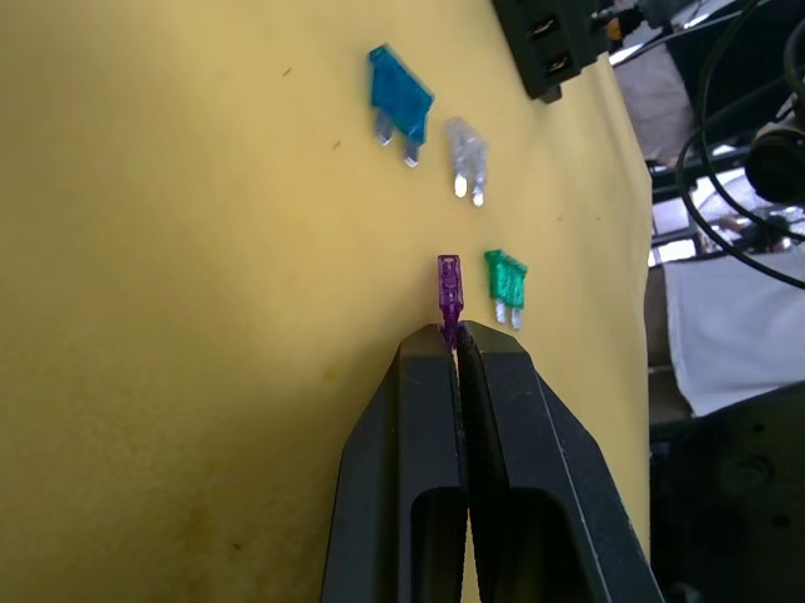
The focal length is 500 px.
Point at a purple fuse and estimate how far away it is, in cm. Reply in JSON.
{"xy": [448, 285], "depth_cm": 10.3}
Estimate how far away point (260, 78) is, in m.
0.077
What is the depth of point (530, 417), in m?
0.066
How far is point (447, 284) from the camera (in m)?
0.103
